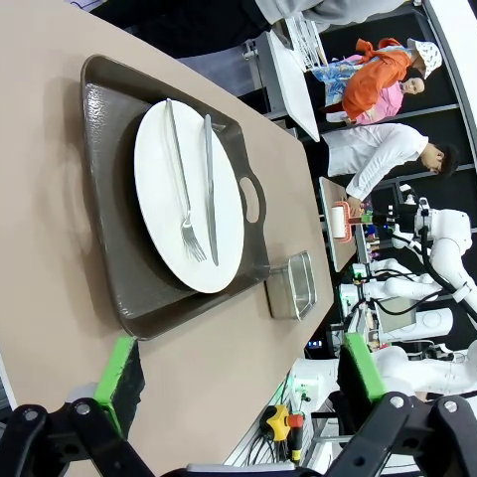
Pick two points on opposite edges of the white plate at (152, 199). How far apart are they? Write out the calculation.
True size ~ 25.1 cm
Opposite edges: (158, 103), (220, 290)
Apparent size = sqrt((220 - 158)**2 + (290 - 103)**2) = 197 px
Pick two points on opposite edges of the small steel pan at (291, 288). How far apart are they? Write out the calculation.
True size ~ 11.5 cm
Opposite edges: (286, 259), (295, 319)
Apparent size = sqrt((295 - 286)**2 + (319 - 259)**2) = 61 px
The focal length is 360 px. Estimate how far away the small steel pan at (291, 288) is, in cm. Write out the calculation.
Depth = focal length * true size / apparent size = 360 * 11.5 / 61 = 67.9 cm
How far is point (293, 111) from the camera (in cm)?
134.4
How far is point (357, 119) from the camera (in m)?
2.271
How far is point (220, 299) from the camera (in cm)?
47.5
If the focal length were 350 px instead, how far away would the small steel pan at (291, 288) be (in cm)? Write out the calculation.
Depth = focal length * true size / apparent size = 350 * 11.5 / 61 = 66.0 cm
